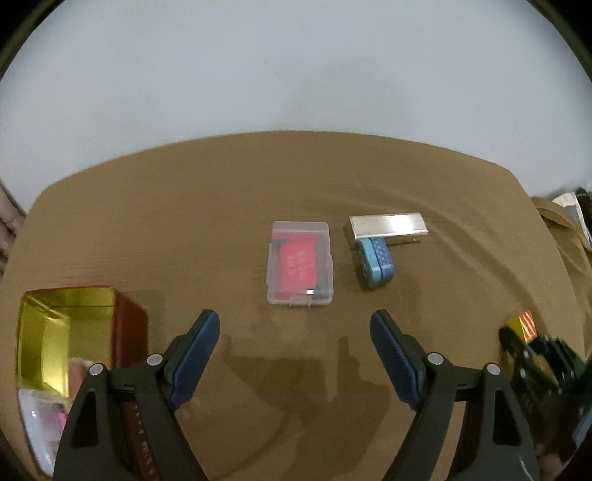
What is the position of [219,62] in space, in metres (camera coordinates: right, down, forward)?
(-0.101, -0.252, 0.211)

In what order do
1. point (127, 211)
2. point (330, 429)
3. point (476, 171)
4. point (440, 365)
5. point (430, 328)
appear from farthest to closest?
point (476, 171) > point (127, 211) > point (430, 328) > point (330, 429) > point (440, 365)

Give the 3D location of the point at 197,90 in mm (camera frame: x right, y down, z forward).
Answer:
(-139, -230, 241)

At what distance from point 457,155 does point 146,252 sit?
0.515 m

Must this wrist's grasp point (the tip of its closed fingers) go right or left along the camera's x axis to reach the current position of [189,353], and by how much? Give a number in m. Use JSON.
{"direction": "left", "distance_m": 0.040}

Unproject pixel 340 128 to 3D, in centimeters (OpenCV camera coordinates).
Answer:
(7.2, -19.8, 32.2)

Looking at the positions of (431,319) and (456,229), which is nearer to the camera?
(431,319)

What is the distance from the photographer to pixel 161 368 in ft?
0.207

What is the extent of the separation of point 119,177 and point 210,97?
18.4 cm

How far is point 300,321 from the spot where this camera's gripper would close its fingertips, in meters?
0.040

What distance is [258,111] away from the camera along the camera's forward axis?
0.948 feet

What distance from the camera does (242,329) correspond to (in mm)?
162

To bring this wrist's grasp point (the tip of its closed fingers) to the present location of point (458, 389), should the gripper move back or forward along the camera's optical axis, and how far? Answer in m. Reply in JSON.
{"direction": "back", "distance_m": 0.078}

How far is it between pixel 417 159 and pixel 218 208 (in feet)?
0.973

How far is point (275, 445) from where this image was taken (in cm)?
11.6

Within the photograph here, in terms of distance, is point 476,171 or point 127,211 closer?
point 127,211

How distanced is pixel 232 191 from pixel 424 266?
0.694ft

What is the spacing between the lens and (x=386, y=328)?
8.8 cm

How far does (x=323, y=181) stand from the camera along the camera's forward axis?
247 mm

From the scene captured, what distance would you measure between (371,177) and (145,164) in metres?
0.320

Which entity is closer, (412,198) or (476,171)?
(412,198)

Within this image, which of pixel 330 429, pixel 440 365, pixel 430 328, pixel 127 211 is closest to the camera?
pixel 440 365

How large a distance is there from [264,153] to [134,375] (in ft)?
0.902

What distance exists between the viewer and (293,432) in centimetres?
12.2

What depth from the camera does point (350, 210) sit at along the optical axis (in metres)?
0.225

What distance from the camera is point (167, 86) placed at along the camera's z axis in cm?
22.2

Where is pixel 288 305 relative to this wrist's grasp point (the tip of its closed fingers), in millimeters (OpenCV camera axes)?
(-5, 7, 41)
